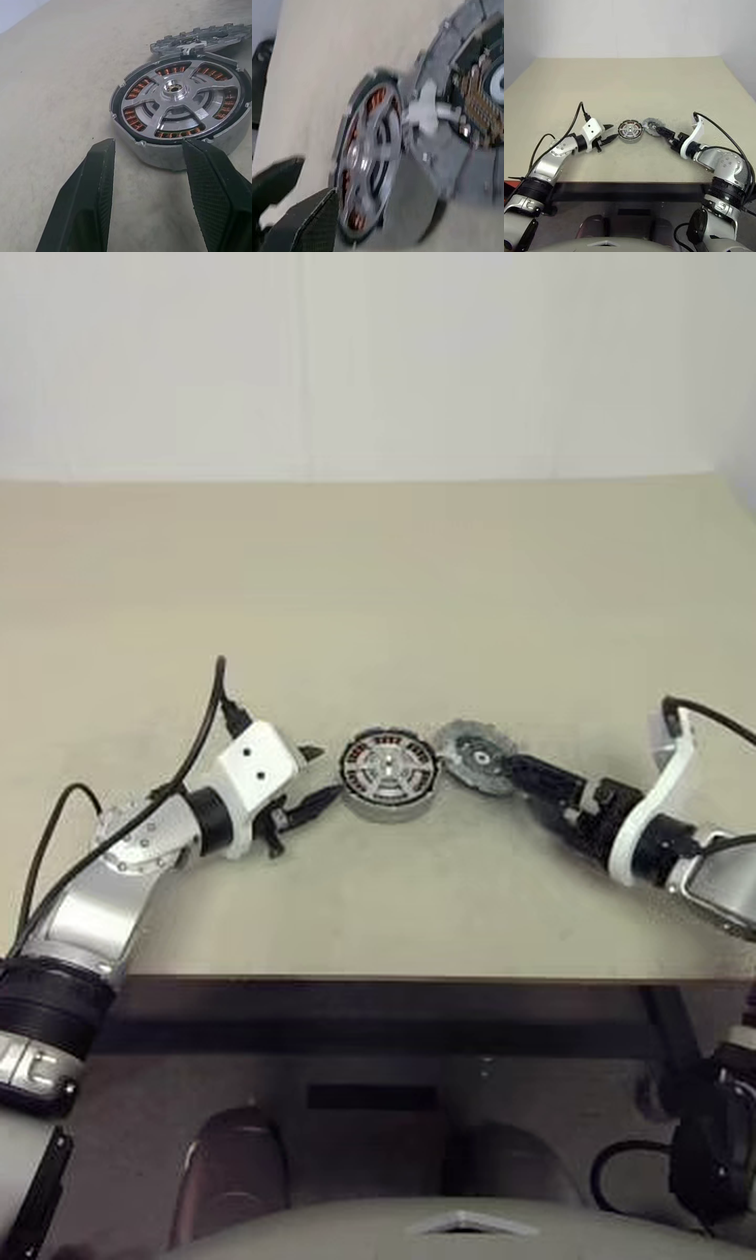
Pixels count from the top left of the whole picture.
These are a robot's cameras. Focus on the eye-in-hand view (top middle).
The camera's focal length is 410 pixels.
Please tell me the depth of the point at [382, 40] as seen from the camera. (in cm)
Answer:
26.9 centimeters
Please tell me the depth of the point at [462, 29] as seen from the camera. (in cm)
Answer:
14.7 centimeters
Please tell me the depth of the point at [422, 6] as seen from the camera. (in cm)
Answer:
22.8 centimeters
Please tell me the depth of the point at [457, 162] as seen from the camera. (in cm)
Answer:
13.5 centimeters
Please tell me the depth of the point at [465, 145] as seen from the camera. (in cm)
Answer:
13.3 centimeters
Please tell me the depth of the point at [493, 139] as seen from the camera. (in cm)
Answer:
12.4 centimeters
